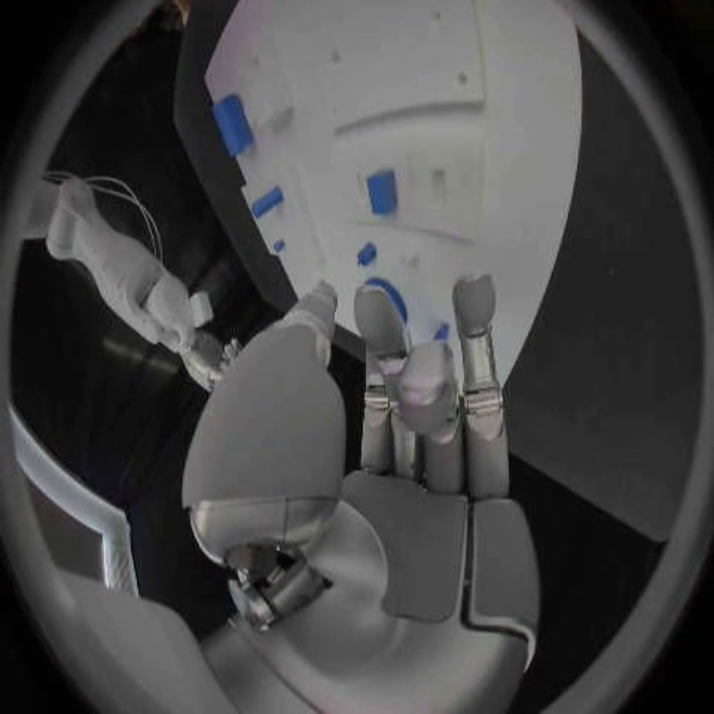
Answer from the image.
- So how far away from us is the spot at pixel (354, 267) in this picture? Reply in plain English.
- I'd say 0.215 m.
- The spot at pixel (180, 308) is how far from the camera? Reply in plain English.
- Around 0.263 m.
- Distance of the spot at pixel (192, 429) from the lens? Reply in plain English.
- Looks like 0.977 m.
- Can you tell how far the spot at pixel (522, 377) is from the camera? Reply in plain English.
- 0.146 m, roughly.
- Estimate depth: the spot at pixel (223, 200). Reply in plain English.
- It's 0.358 m away.
